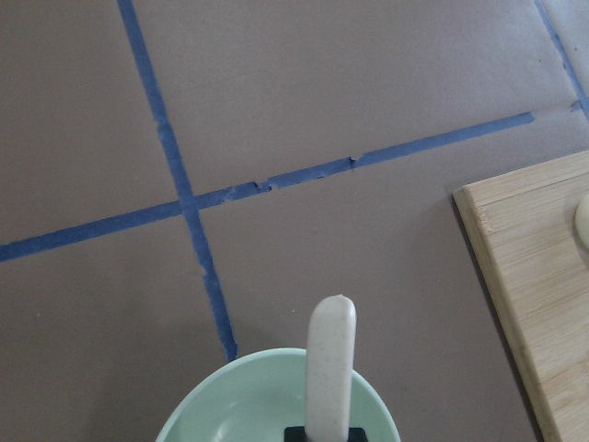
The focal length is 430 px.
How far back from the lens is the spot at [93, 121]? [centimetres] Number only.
28.0

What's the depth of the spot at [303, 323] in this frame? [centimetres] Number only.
29.0

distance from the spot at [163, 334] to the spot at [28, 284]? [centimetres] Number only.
8.2

